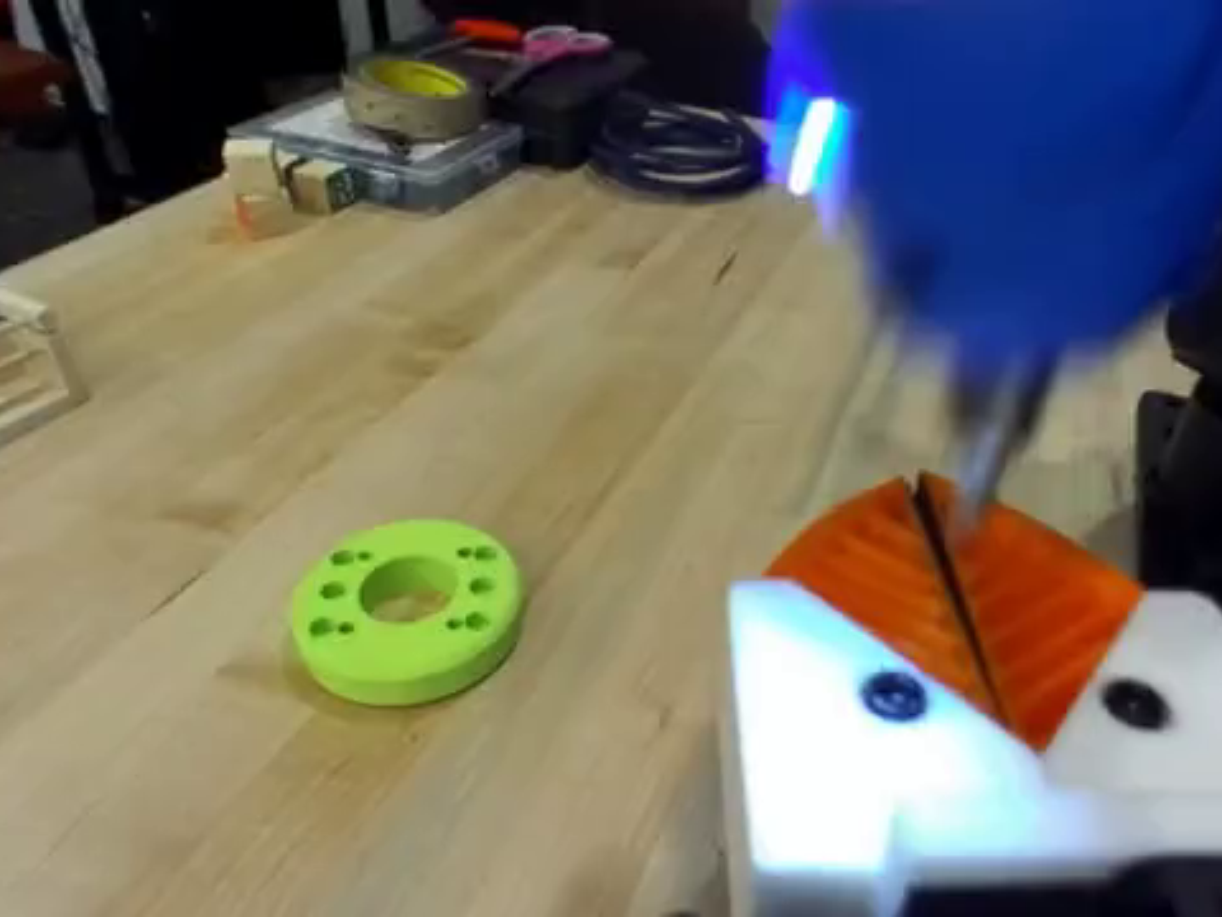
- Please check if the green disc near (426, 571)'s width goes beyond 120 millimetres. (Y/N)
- N
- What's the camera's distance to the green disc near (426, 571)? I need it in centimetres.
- The green disc near (426, 571) sits about 39 centimetres away.
